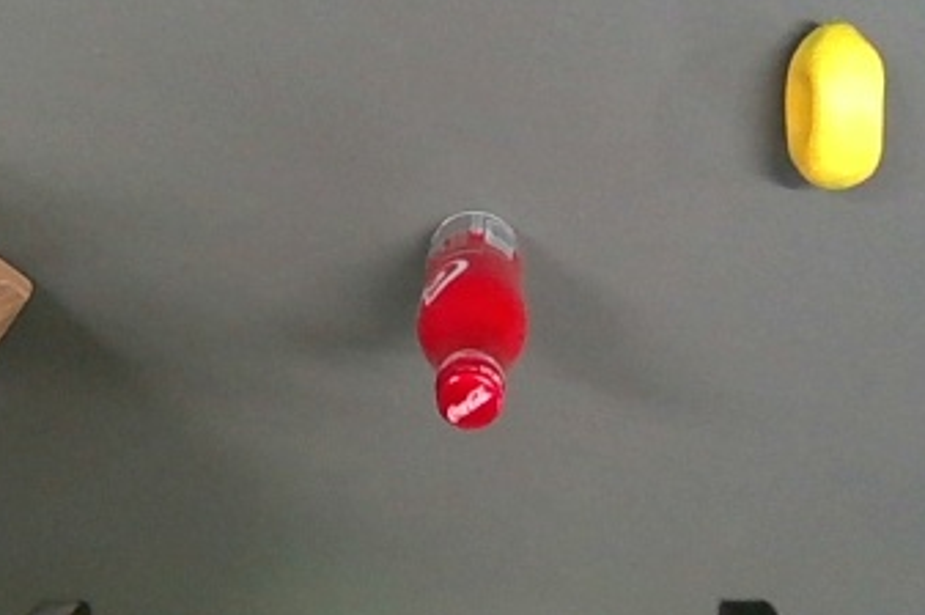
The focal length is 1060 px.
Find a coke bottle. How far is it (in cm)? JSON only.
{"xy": [476, 306], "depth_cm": 47.0}
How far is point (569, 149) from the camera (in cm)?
58.3
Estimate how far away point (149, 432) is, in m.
0.638
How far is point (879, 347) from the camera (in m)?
0.619
